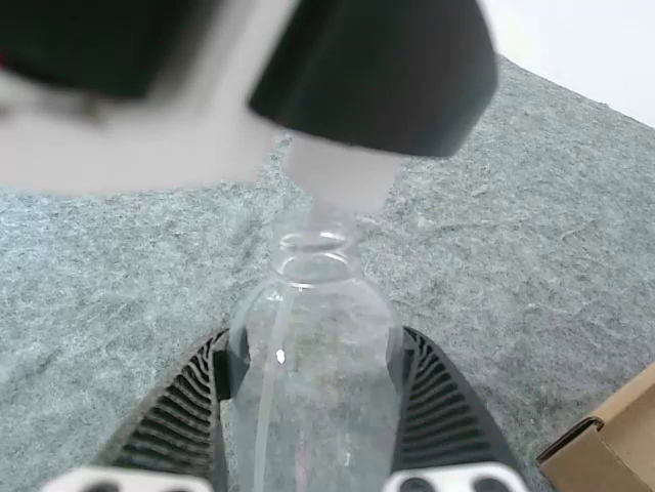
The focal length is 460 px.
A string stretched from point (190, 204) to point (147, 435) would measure 20 centimetres.
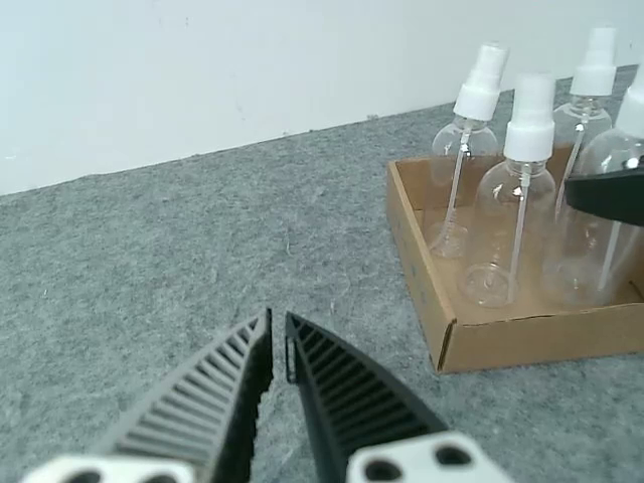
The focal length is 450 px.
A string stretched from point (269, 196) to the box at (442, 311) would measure 18 centimetres.
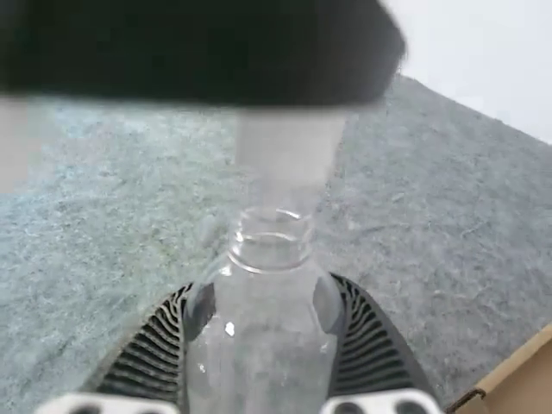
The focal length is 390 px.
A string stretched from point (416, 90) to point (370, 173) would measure 15 centimetres.
